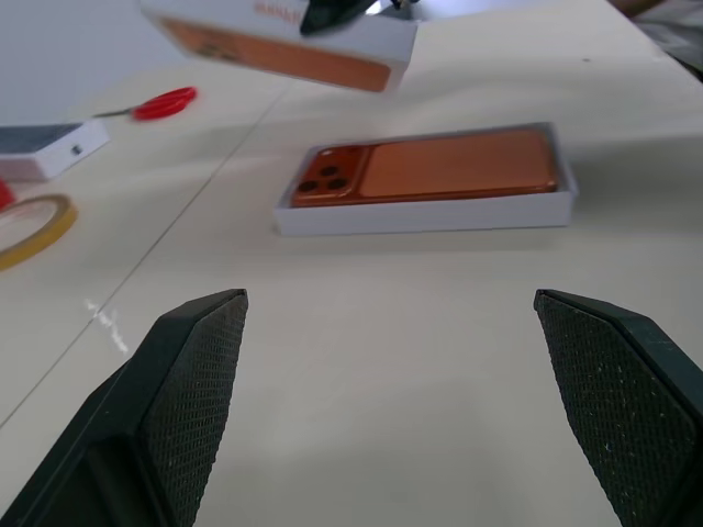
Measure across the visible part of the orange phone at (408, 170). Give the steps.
Actual span ≈ 15.4 cm
Edge pixels: (300, 180), (554, 158)
Span in the image = √((554 - 300)² + (180 - 158)²) = 255 px
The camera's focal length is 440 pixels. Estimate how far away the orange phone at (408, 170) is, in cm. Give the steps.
Depth = focal length · actual span / span in the image = 440 · 15.4 / 255 = 26.6 cm
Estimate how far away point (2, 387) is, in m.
0.227
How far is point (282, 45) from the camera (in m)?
0.282
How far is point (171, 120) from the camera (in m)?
0.517
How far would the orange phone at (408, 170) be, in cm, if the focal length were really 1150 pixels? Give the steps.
Depth = focal length · actual span / span in the image = 1150 · 15.4 / 255 = 69.5 cm
